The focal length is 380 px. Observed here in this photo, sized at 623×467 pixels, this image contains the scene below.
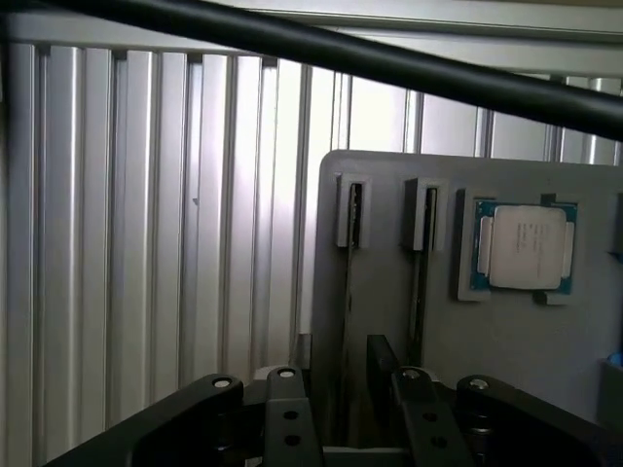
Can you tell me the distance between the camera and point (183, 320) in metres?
0.211

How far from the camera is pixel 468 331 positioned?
0.680 feet

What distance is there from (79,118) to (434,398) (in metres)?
0.215

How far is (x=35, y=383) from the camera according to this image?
210 mm

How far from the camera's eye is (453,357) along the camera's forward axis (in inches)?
8.18

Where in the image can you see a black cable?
(389, 63)

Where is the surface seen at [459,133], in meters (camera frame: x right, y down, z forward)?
(0.081, -0.057, 0.208)

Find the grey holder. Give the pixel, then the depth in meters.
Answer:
[506,370], 0.209 meters

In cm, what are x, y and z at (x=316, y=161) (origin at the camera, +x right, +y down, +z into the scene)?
(0.3, -4.2, 20.7)

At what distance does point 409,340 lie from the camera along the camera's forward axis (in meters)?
0.205

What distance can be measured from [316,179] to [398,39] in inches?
3.45

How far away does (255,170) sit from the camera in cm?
20.7

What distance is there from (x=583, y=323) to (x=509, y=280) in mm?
58

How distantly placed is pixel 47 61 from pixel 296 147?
5.53 inches

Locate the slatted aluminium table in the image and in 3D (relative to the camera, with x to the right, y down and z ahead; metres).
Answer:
(146, 243), at (-0.089, 0.003, 0.207)

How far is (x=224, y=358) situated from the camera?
0.212m

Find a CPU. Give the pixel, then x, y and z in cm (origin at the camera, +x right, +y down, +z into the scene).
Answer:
(526,248), at (10.8, 0.5, 19.2)

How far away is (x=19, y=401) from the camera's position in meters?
0.210
